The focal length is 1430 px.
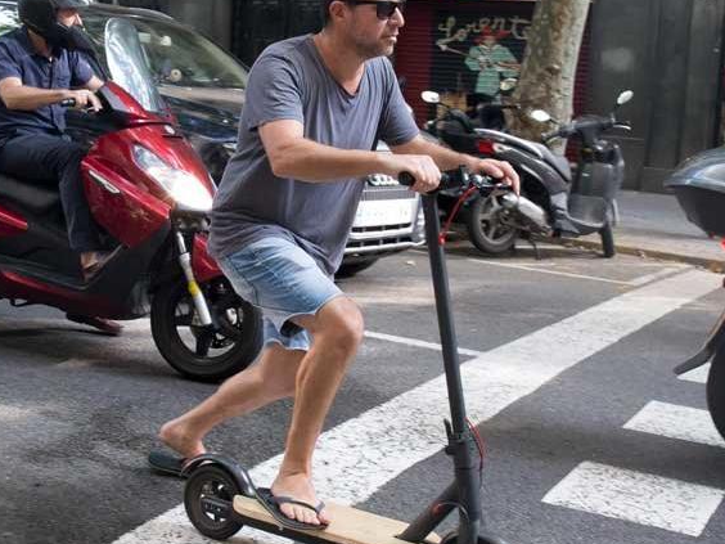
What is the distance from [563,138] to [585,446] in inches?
289

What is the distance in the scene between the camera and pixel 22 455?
537 cm

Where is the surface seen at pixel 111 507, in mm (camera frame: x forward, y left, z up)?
(4833, 848, -794)

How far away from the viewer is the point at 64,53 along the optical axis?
284 inches

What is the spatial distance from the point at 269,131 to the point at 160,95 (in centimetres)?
558

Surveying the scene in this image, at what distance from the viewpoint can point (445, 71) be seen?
21.1 m

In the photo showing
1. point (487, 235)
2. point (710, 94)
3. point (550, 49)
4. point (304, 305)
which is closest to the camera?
point (304, 305)

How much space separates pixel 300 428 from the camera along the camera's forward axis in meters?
4.28

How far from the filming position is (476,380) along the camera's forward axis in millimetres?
6998

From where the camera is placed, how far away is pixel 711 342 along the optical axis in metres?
5.75

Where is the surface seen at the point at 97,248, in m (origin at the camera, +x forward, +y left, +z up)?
(6.67, 1.24, 0.11)

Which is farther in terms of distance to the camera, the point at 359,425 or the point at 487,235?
the point at 487,235

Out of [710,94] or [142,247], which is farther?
[710,94]

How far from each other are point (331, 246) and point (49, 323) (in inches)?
152

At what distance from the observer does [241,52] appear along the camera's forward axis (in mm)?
23121

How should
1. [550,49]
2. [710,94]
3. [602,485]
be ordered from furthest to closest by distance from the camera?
[710,94]
[550,49]
[602,485]

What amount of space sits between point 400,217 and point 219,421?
4.99 meters

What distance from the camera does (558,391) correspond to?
6.88 metres

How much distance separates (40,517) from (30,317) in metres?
3.45

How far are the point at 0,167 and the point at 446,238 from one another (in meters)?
6.23

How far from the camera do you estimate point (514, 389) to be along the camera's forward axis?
685cm

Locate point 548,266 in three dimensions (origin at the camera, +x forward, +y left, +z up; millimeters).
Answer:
(11676, -1515, 42)

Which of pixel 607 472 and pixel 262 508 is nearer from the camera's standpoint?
pixel 262 508
